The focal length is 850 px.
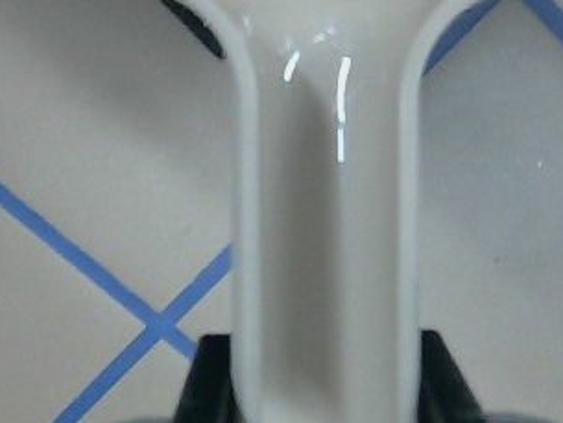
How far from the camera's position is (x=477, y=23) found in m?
0.391

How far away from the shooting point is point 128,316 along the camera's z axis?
1.377 feet

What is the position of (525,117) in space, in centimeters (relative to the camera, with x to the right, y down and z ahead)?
(11.3, -4.4, 40.1)

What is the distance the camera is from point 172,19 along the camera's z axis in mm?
388

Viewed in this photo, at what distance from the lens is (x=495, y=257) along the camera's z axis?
0.416m

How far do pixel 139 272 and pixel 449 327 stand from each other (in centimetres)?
15.4

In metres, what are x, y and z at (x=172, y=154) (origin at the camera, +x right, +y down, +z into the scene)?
(-0.052, -0.027, 0.402)

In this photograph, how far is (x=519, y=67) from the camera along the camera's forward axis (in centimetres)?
39.6

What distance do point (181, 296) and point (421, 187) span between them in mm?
127

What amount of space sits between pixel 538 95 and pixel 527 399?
0.152 meters

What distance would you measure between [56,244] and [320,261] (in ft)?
0.952

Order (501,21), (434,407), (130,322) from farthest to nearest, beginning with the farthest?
1. (130,322)
2. (501,21)
3. (434,407)

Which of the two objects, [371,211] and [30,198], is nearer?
[371,211]

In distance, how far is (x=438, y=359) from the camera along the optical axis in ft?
0.464

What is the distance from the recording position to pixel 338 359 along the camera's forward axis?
145mm

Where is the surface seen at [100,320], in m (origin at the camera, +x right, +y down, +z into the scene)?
(-0.090, 0.054, 0.421)

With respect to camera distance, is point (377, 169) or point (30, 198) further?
point (30, 198)

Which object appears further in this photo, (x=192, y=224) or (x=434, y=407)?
(x=192, y=224)

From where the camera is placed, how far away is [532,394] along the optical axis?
432mm

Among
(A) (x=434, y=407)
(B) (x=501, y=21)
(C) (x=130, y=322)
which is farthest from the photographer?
(C) (x=130, y=322)

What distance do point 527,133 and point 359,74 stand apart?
10.96 inches

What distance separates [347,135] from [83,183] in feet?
0.922

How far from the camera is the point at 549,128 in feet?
1.321
